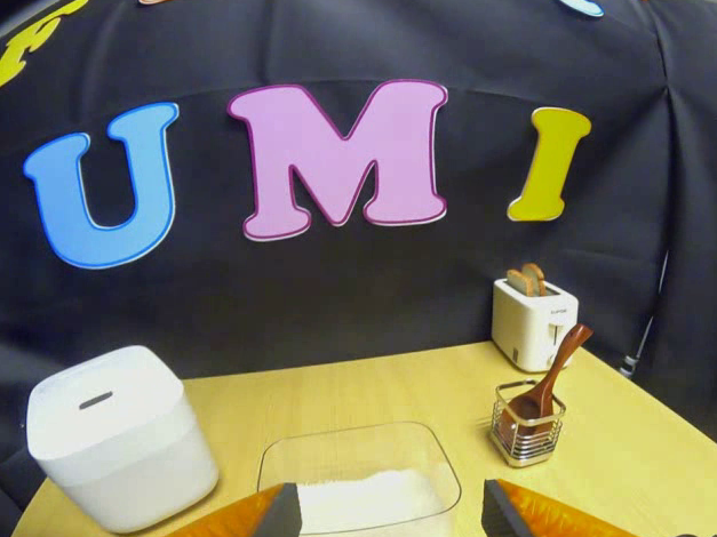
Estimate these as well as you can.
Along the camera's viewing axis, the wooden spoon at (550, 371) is 43.1 cm out.
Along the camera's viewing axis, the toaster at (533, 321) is 63.6 cm out.
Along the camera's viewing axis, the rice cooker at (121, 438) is 28.2 cm out.
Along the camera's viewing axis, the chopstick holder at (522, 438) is 38.5 cm out.
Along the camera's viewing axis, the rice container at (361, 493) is 37.5 cm out.
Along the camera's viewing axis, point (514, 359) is 69.2 cm out.
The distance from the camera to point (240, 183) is 56.6 cm.
